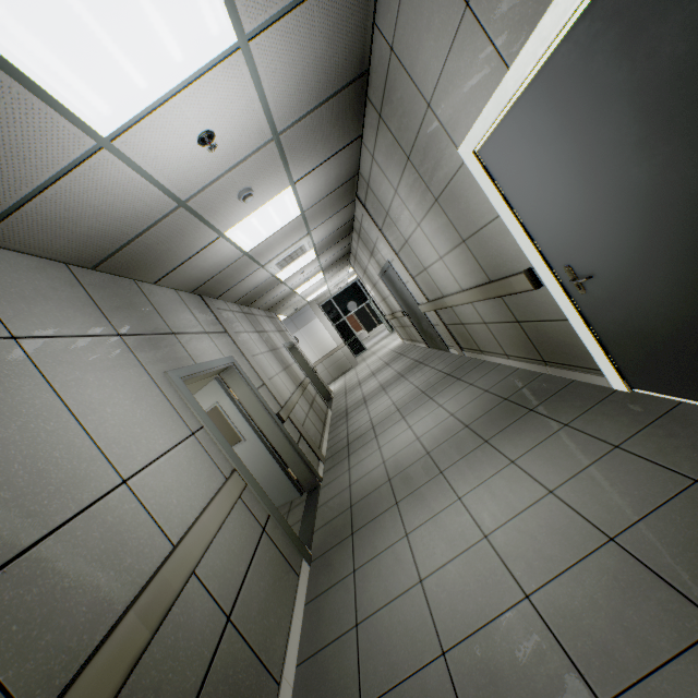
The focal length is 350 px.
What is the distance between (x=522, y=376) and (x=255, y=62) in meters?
3.73

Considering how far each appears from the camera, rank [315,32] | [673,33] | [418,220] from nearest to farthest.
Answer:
[673,33], [315,32], [418,220]

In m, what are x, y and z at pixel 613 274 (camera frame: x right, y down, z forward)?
(1.54, -0.44, 2.04)

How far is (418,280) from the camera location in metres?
5.81

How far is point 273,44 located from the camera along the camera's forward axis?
2.17 m

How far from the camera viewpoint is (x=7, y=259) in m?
2.26

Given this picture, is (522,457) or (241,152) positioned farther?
(241,152)

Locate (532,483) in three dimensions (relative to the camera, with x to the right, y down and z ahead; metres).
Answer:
(1.25, 0.91, 2.37)

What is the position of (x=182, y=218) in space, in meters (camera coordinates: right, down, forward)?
(-1.55, -1.21, 3.24)

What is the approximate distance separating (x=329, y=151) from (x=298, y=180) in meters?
0.48

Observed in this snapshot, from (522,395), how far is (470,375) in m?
1.47

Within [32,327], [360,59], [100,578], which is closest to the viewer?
[100,578]

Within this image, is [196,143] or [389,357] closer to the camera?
[196,143]

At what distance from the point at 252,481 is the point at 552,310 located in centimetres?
300

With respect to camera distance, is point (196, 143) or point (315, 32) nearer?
point (315, 32)

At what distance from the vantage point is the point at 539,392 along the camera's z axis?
339 centimetres

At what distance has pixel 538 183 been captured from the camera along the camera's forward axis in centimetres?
211

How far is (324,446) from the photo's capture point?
6.30 metres

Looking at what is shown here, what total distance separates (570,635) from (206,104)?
344 centimetres

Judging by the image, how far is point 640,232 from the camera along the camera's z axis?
1.72m

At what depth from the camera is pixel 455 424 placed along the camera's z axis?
3.91 metres

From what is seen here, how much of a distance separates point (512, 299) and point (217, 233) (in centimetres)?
323

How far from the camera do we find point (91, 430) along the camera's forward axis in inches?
78.9
